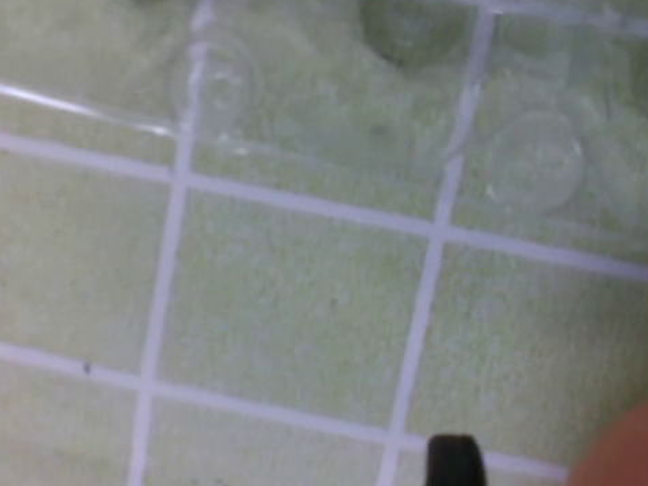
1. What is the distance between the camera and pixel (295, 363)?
Looks like 156 mm.
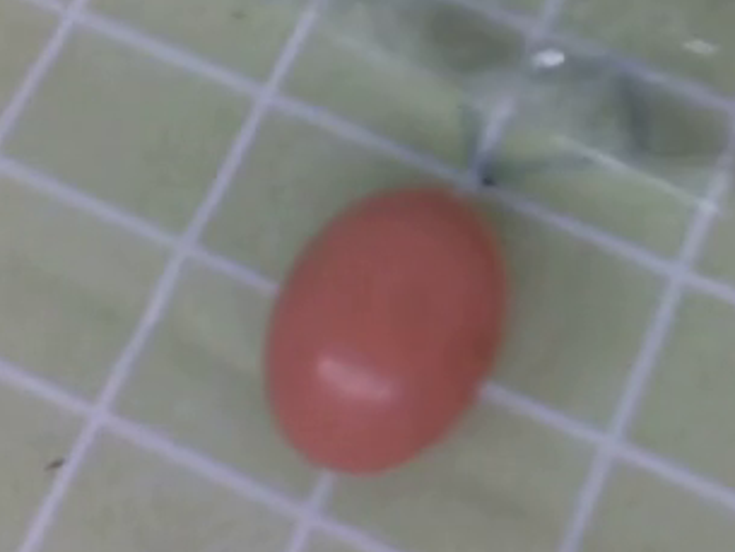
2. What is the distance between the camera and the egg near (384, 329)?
Looks like 261 mm.
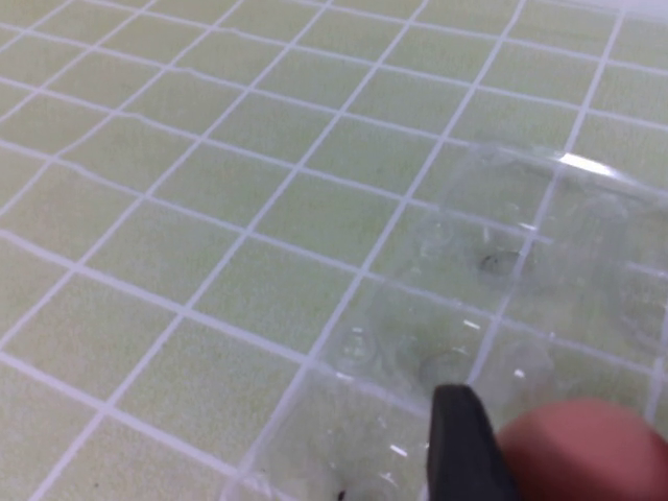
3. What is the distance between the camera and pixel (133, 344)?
Looks like 201 mm.
